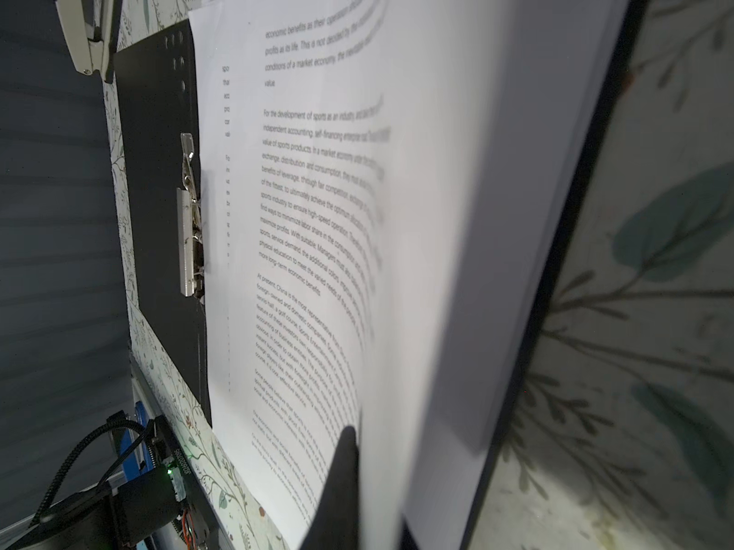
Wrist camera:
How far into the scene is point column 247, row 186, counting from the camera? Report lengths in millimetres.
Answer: 174
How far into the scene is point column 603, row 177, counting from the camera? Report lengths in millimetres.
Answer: 72
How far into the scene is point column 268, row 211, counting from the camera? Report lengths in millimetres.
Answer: 164
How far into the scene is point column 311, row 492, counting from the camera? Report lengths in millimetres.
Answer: 178
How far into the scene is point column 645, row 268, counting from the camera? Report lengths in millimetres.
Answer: 71
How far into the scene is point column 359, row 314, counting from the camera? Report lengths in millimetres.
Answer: 129
